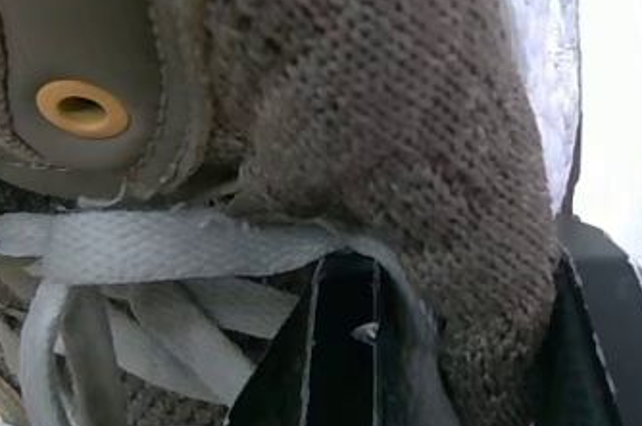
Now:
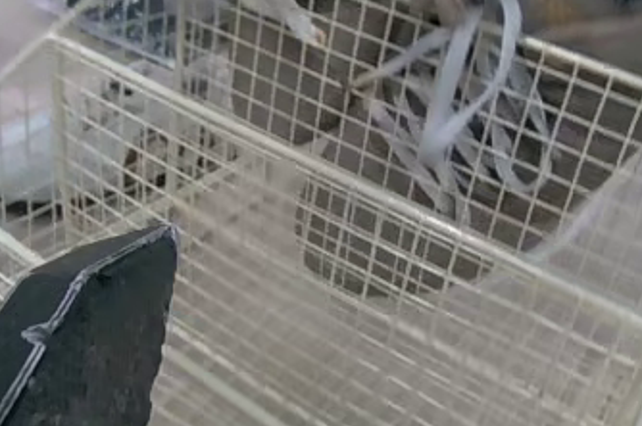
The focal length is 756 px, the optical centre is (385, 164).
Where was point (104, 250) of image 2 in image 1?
on the gripper
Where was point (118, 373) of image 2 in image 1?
on the gripper
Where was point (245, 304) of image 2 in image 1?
out of view
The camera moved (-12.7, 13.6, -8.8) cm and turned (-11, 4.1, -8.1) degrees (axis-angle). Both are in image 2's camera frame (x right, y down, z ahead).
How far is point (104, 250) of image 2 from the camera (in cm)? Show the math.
In image 1: it moves with the camera, so can't triangulate
Estimated depth ≈ 8.5 cm
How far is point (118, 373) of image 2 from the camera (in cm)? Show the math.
In image 1: it moves with the camera, so can't triangulate
Estimated depth ≈ 8.1 cm
